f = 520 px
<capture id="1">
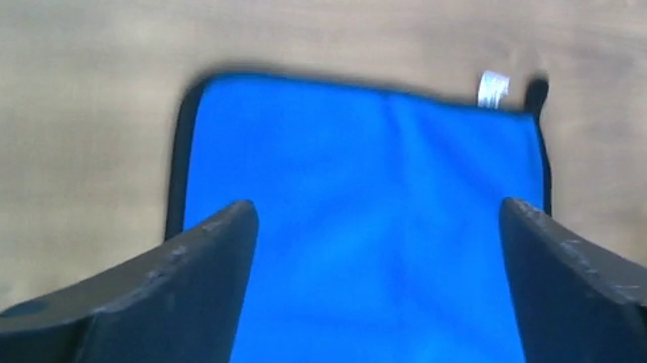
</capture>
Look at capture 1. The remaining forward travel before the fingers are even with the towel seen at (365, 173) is 12.2 centimetres.
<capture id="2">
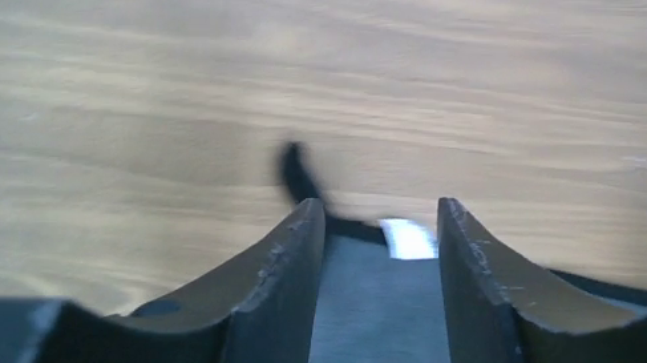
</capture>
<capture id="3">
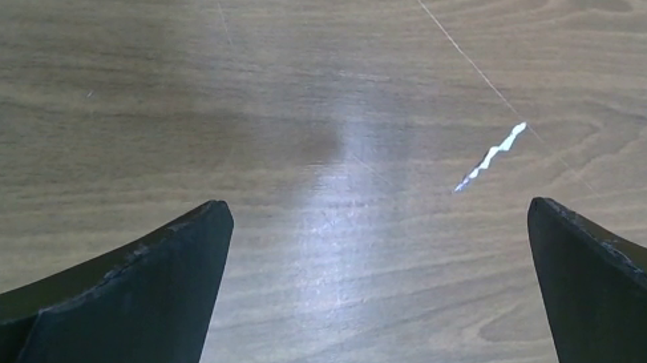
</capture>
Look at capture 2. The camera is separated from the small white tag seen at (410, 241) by 28.5 centimetres.
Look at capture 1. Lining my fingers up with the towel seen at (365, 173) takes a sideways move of 0.8 centimetres left.
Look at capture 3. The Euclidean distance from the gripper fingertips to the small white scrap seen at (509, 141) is 11.3 centimetres.
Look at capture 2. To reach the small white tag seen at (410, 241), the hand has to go right.
